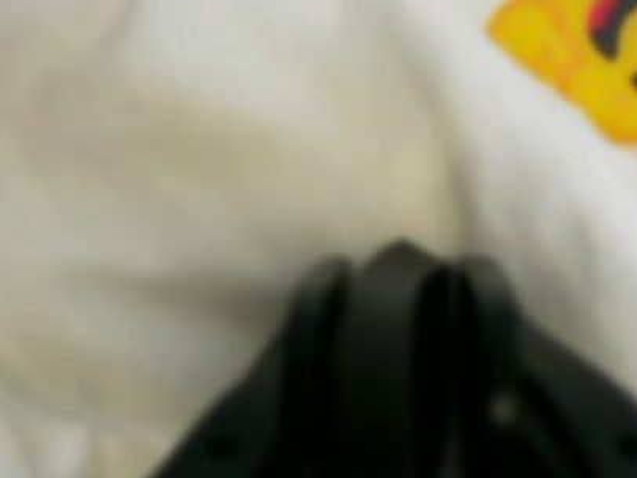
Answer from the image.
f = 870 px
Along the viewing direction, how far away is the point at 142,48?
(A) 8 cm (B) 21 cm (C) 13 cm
C

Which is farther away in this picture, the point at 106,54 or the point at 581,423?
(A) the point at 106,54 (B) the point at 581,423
A

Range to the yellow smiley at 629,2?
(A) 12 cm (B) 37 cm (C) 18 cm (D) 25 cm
A

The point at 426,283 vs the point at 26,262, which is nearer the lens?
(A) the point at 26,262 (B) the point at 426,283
B

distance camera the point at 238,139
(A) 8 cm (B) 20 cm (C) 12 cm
C

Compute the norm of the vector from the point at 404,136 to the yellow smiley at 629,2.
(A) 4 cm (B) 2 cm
A

